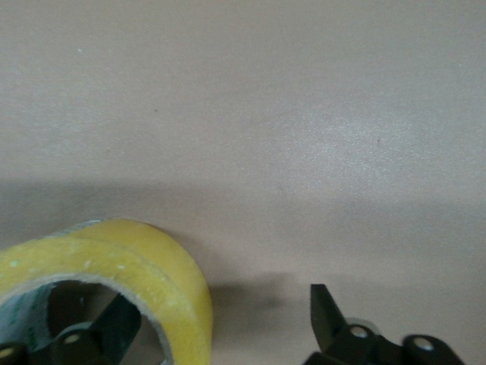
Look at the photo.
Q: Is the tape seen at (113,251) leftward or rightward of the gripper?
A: left
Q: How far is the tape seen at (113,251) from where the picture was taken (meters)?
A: 0.116 metres
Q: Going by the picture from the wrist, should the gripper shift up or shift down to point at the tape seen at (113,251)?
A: up
